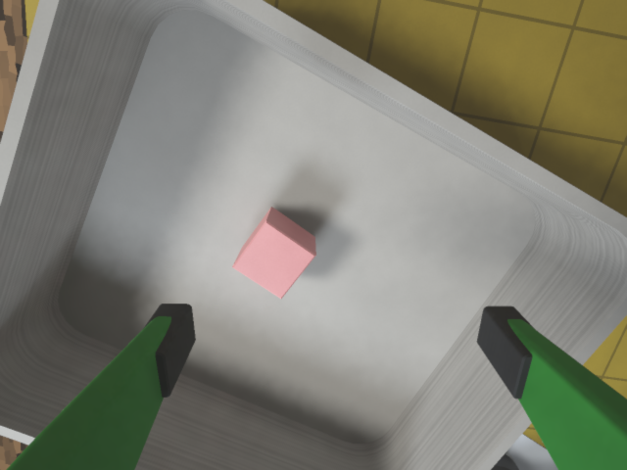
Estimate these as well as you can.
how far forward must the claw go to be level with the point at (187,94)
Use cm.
13.8 centimetres along the approach axis.
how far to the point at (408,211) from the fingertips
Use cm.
14.7 centimetres.
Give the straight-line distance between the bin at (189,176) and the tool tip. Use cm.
Around 16.3 centimetres to the bin at (189,176).
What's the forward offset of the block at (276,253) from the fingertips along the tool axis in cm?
The block at (276,253) is 9.8 centimetres ahead.
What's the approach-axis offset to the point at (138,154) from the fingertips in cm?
About 13.6 centimetres along the axis.
